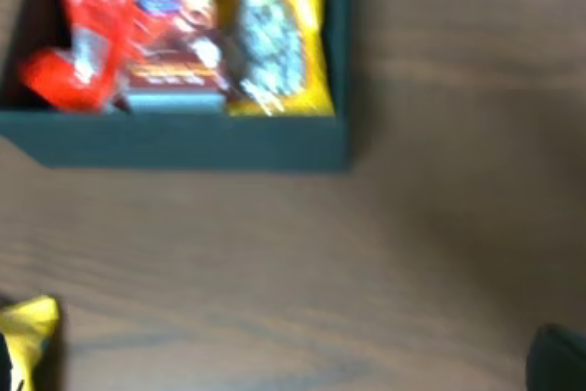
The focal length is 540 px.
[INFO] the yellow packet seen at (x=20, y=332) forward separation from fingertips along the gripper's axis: 6.6 inches
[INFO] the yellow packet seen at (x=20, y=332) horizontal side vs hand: left
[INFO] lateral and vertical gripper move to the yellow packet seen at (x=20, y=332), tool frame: left by 5.5 inches, then down by 5.5 inches
